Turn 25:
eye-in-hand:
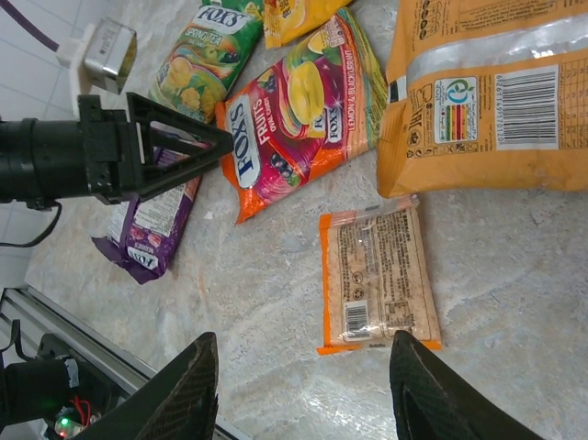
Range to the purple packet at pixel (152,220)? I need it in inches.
Around 14.5 inches.

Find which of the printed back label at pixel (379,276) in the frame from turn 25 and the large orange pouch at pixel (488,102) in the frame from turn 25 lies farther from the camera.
That would be the printed back label.

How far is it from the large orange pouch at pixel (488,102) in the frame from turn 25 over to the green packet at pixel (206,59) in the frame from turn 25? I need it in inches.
About 11.1 inches.

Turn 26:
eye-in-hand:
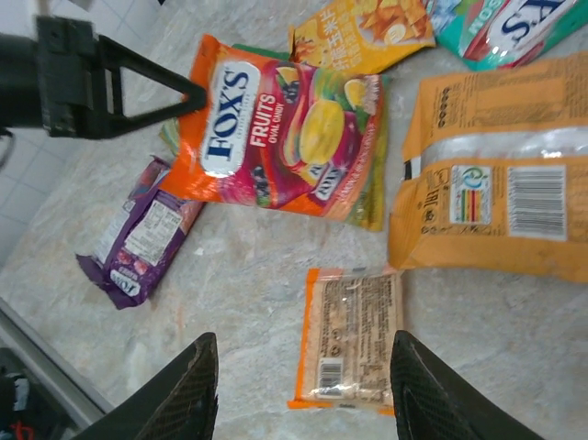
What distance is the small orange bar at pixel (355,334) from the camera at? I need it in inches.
Around 9.3 inches.

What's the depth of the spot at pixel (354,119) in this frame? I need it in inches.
The depth is 11.2 inches.

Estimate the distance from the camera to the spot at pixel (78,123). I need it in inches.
About 8.4 inches from the camera.

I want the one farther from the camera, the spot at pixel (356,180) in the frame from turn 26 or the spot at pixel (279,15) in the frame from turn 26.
I think the spot at pixel (279,15) in the frame from turn 26.

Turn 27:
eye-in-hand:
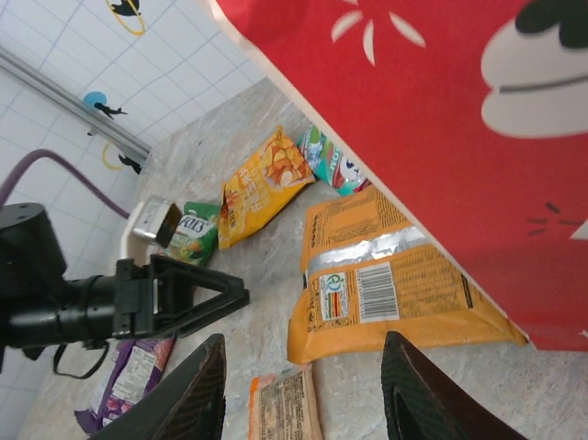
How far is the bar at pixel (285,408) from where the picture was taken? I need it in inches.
11.5 inches or so.

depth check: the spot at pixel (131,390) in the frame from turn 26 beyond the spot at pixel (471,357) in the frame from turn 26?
Yes

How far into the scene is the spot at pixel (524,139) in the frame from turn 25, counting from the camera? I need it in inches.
I'd say 7.3 inches.

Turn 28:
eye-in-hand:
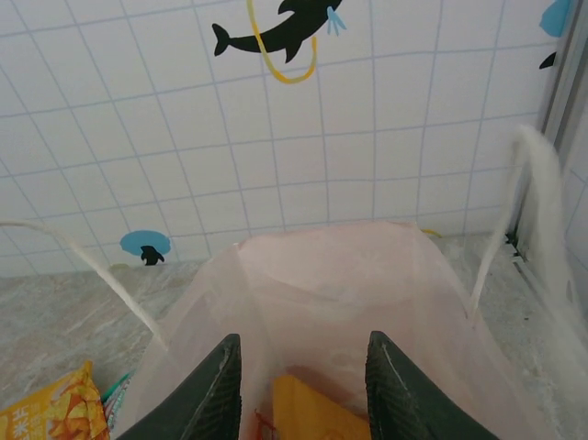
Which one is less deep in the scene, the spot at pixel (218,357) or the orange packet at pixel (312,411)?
The closer one is the spot at pixel (218,357).

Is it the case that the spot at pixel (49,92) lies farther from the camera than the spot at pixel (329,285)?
Yes

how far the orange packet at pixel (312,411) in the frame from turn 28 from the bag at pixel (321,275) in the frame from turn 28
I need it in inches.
Around 4.0 inches.

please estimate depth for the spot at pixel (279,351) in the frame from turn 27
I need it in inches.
About 13.5 inches.

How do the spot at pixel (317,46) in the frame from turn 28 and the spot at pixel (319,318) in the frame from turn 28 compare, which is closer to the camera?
The spot at pixel (319,318) in the frame from turn 28 is in front.

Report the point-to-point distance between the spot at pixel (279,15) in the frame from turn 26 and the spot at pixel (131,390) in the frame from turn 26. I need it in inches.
Approximately 18.7 inches.

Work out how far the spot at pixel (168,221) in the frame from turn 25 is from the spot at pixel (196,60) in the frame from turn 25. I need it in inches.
Around 6.8 inches, point to point.

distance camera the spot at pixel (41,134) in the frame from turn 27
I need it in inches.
About 31.6 inches from the camera.

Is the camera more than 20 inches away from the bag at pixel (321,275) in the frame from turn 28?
No

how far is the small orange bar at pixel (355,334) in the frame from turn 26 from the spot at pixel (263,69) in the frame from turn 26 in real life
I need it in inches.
About 8.3 inches apart.

